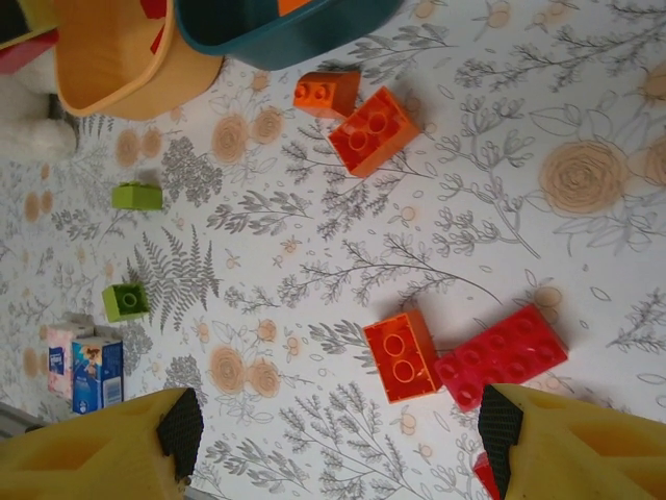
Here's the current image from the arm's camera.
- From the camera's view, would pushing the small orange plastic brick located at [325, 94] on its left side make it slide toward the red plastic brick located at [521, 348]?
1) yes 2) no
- 1)
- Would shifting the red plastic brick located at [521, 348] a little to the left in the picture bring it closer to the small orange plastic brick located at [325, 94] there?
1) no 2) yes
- 2)
